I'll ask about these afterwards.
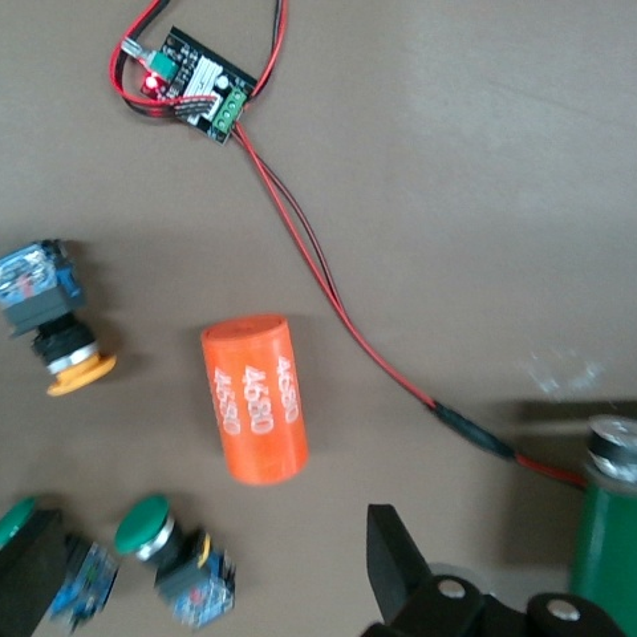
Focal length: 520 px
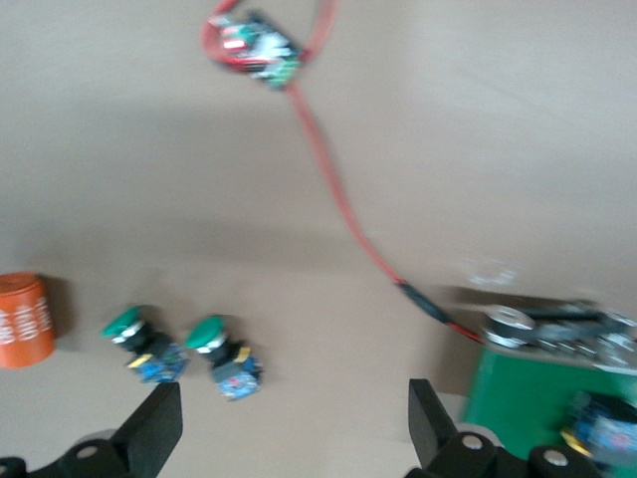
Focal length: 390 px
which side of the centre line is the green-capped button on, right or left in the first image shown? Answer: Left
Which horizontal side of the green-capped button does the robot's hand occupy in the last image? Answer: Right
